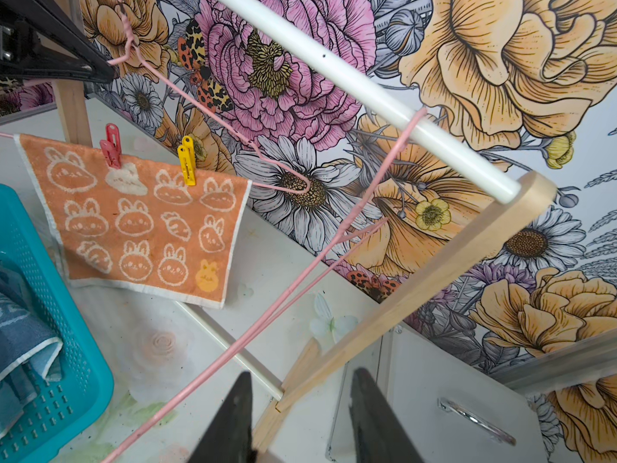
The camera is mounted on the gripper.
- If you cut the picture in two and binned the half with the yellow clothespin near x=186, y=160, which half, right or left, did you bin?
- Left.
- Should the camera pan left to bring the red clothespin near x=110, y=146 to the centre of the shot?
- Yes.
